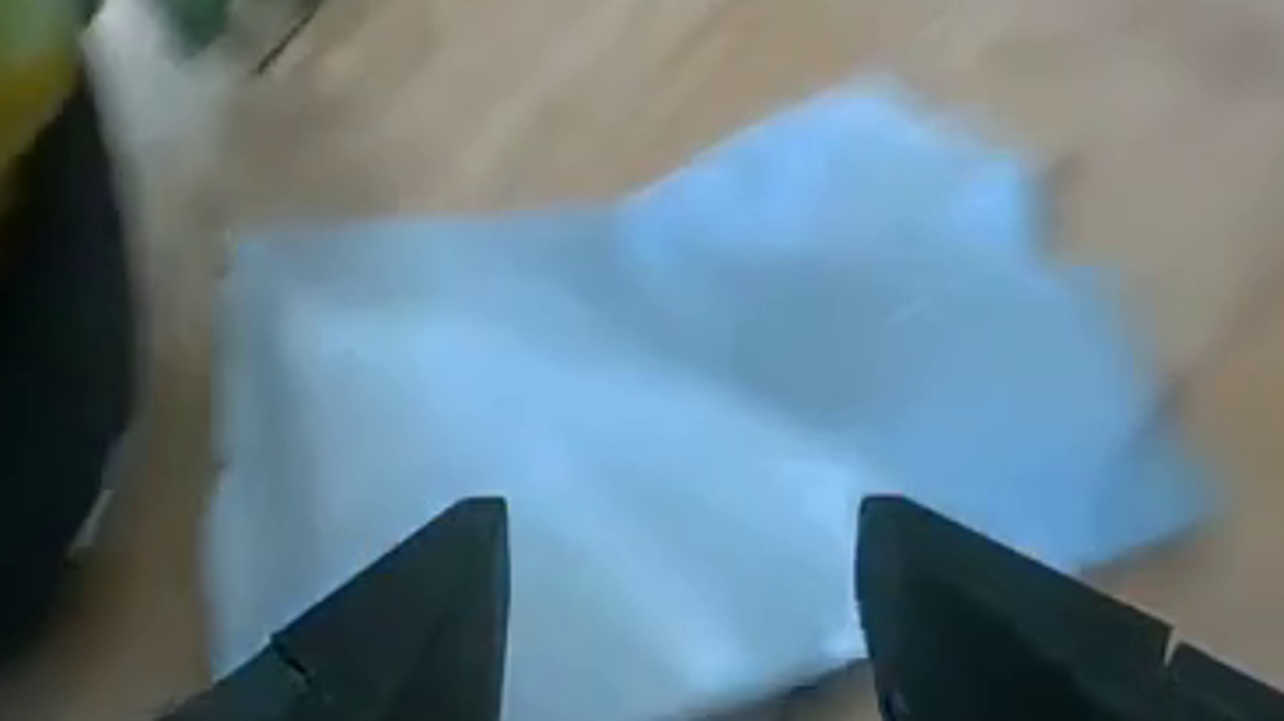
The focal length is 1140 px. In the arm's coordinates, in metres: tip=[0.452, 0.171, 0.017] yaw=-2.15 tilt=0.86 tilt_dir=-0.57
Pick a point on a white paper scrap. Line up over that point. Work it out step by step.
White paper scrap: at (669, 421)
Going straight down, the gripper lands at: (676, 554)
Offset right in the picture ≈ 0.000 m
Offset up in the picture ≈ 0.013 m
Picture right, in the arm's axes = (cos(yaw), sin(yaw)) = (cos(-2.15), sin(-2.15)) = (-0.547, -0.837)
Picture up, in the arm's axes = (-sin(yaw), cos(yaw)) = (0.837, -0.547)
Move = offset right × picture right + offset up × picture up = 0.000 × (-0.547, -0.837) + 0.013 × (0.837, -0.547) = (0.011, -0.007) m
New position = tip + move = (0.452, 0.171) + (0.011, -0.007) = (0.463, 0.164) m
Distance to move = √(0.011² + (-0.007)²) = 0.013 m
Lined up already (within 0.02 m)? 0.013 < 0.02, so yes
